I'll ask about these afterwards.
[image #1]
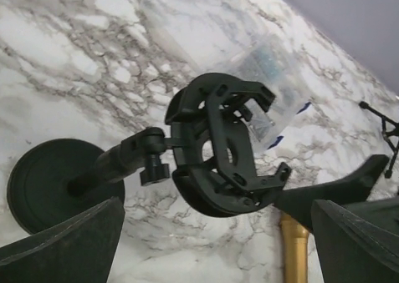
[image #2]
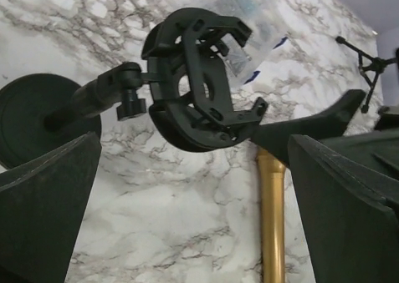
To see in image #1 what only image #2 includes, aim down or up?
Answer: Down
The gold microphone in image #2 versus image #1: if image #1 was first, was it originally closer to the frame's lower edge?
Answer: Yes
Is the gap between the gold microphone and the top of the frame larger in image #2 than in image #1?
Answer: No
